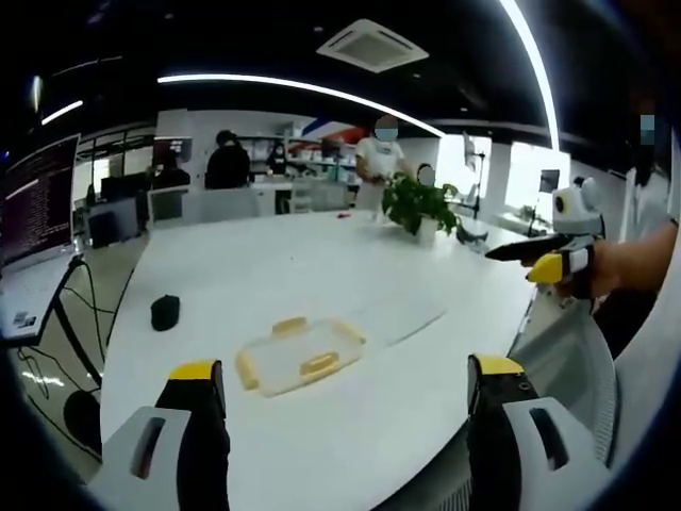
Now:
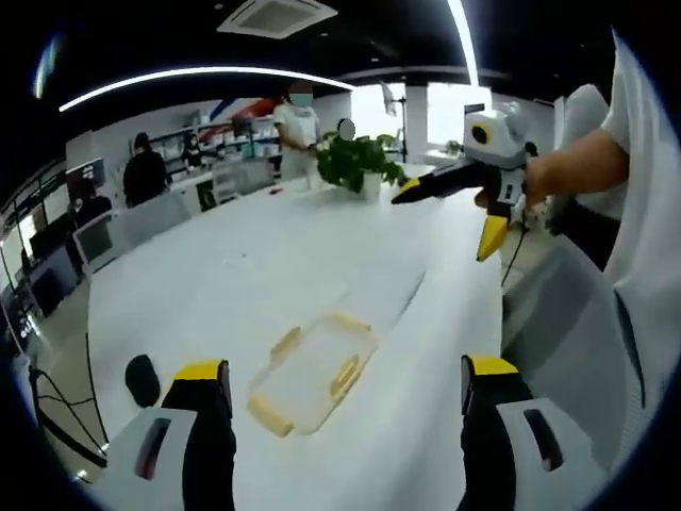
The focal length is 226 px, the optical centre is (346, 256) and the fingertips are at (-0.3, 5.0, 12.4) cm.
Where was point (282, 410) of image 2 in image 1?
[258, 370]
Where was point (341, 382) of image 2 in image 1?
[312, 367]
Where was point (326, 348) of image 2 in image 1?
[320, 342]
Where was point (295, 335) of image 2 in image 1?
[300, 323]
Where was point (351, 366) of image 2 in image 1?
[327, 358]
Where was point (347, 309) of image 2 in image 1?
[353, 321]
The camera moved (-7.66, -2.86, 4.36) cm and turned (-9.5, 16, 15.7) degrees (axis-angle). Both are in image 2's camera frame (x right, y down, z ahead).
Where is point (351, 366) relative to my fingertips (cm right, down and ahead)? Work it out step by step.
Same point in image 1: (327, 358)
Lens distortion: small
With the camera's turn undone = (327, 358) rotated by (9.5, -16, -15.7) degrees = (288, 329)
Disparity in x = 288 - 351 = -63 px
Pixels from centre = 288 - 346 = -58 px
Depth = (focal length * move right - pixels from centre * move ahead) / disparity = (226 * (-7.66) - (-58) * 4.36) / (-63) = (-1731.16 - (-252.88)) / (-63) = -1478.28 / (-63) = 23.5 cm
Right of the camera: about 0.6 cm
Down from the camera: about 12.5 cm
Offset = (right, down, depth) - fingertips = (0.6, 12.5, 23.5) - (-0.3, 5.0, 12.4) = (0.9, 7.5, 11.1) cm
Is that point where the fingertips would close? no
